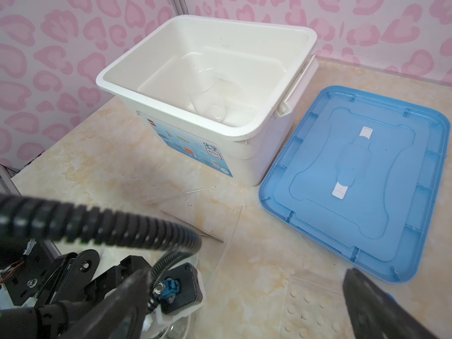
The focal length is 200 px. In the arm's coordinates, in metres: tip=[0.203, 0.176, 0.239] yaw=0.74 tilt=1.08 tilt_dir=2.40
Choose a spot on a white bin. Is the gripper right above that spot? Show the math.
White bin: at (256, 55)
Where the gripper would land: (272, 304)
Error right in the image ≈ 0.009 m (measured parallel to the ground, though from here the point appears left of the landing spot)
Error up in the image ≈ 0.382 m
Image right, in the arm's axes = (cos(yaw), sin(yaw)) = (cos(0.74), sin(0.74)) = (0.738, 0.674)
Image up, in the arm's axes = (-sin(yaw), cos(yaw)) = (-0.674, 0.738)
Move = error right × image right + error up × image up = 0.009 × (0.738, 0.674) + 0.382 × (-0.674, 0.738) = (-0.251, 0.288) m
Target = tip + move = (0.203, 0.176) + (-0.251, 0.288) = (-0.048, 0.464) m
Length of the move = √((-0.251)² + 0.288²) = 0.382 m
Lined up (within 0.02 m)? 0.382 ≥ 0.02, so no
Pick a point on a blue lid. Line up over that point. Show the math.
Blue lid: at (351, 183)
Where the gripper would land: (272, 304)
Error right in the image ≈ 0.153 m
Error up in the image ≈ 0.163 m
Image right, in the arm's axes = (cos(yaw), sin(yaw)) = (cos(0.74), sin(0.74)) = (0.738, 0.674)
Image up, in the arm's axes = (-sin(yaw), cos(yaw)) = (-0.674, 0.738)
Move = error right × image right + error up × image up = 0.153 × (0.738, 0.674) + 0.163 × (-0.674, 0.738) = (0.003, 0.223) m
Target = tip + move = (0.203, 0.176) + (0.003, 0.223) = (0.206, 0.399) m
Length of the move = √(0.003² + 0.223²) = 0.223 m
Lined up before moving (within 0.02 m)? 0.223 ≥ 0.02, so no
